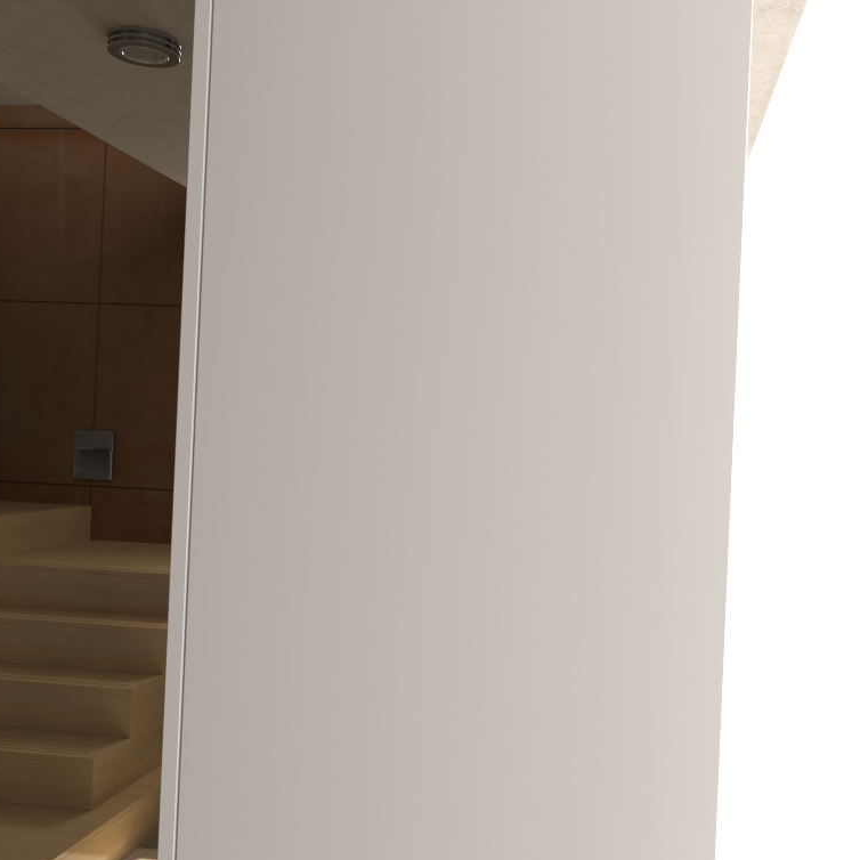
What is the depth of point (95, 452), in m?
5.36
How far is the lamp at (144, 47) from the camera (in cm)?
256.2
